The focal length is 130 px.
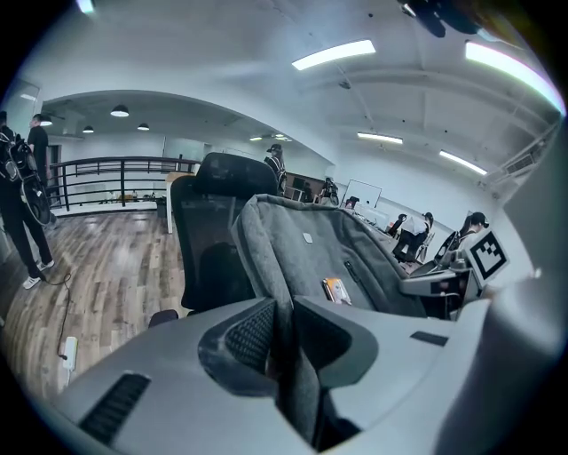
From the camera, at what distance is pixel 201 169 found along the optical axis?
16.44 inches

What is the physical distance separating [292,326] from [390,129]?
197.57 inches

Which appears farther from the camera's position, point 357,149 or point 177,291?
point 357,149

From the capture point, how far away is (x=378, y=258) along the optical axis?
7.98 inches

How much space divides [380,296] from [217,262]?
559 millimetres

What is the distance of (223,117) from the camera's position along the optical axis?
11.334ft

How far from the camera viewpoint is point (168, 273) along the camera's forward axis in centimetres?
102.4

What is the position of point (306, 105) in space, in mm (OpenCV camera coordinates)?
(665, -3642, 3084)

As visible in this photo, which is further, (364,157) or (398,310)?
(364,157)

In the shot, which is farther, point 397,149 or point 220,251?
point 397,149

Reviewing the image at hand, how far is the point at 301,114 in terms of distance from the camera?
3.18 metres

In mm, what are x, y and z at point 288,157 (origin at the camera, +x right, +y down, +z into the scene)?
(216, -3173, 5544)

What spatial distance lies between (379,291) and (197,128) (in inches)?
211.16

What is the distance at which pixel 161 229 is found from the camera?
5.174 feet

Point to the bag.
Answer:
(328,259)

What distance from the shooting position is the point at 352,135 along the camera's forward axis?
396.7cm

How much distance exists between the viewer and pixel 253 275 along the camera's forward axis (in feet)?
0.37

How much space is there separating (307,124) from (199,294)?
4.71 metres
